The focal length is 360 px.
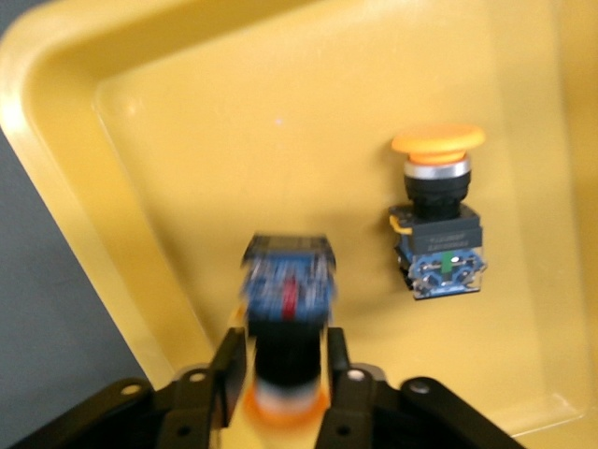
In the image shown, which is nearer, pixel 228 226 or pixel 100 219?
pixel 100 219

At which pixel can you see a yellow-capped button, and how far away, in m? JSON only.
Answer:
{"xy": [285, 285], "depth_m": 0.133}

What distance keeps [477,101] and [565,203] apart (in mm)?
77

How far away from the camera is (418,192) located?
0.166 m

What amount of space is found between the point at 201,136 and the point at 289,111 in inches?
1.73

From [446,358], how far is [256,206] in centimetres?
15.0

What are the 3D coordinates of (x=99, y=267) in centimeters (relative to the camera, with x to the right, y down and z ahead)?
(-9.1, 1.9, 16.2)

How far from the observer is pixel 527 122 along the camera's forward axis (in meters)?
0.180

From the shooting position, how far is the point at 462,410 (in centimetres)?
9.8

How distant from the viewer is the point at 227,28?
15.7cm

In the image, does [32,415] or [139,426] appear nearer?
[139,426]

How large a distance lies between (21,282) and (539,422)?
0.335m

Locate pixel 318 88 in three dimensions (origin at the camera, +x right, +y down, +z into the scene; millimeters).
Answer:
(8, -65, 170)

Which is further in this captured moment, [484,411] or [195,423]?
[484,411]

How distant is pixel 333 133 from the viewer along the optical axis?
177 mm

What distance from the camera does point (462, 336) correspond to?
0.715ft

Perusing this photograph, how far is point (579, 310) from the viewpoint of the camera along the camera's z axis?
8.47 inches

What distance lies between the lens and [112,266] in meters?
0.162
